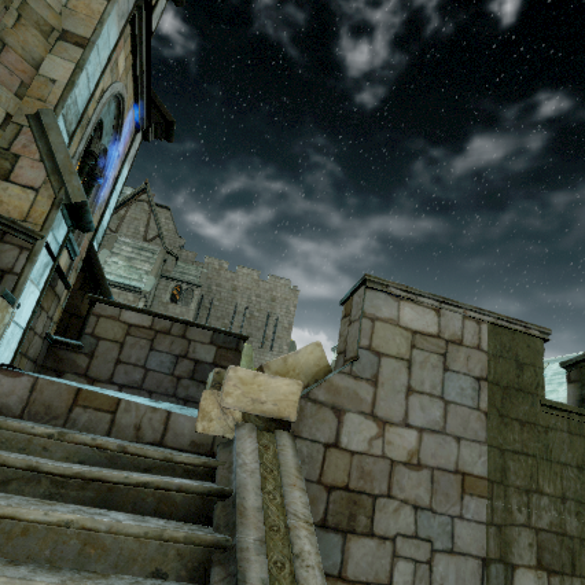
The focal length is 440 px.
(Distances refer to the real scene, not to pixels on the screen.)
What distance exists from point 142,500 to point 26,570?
79 cm

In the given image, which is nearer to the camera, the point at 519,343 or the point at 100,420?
the point at 100,420

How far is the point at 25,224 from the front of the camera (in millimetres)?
5109

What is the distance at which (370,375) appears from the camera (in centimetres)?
440

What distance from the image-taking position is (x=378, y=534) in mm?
3997

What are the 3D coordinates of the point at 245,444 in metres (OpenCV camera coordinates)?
(-0.39, 1.23, 3.62)

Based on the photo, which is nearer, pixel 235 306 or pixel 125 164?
pixel 125 164

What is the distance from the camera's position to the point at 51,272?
5.68 m

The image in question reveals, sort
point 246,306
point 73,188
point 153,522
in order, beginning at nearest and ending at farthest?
point 153,522, point 73,188, point 246,306

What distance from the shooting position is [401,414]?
14.4 feet

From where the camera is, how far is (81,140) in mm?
6850

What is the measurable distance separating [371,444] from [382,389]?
1.73 feet

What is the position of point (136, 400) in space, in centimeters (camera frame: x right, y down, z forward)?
(-143, 98, 404)

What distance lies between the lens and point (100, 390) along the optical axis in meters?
4.07

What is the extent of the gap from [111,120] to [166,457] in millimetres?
7472

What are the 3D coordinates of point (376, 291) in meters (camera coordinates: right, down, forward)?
(0.90, -0.01, 4.73)

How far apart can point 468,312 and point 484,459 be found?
1.52 m

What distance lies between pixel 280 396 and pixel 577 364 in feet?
13.6

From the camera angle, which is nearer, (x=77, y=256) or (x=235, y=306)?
(x=77, y=256)

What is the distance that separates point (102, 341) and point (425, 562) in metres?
5.43

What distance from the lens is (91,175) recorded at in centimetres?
862

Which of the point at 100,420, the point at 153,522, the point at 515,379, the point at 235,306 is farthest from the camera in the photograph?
the point at 235,306

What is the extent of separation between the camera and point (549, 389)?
3890 centimetres
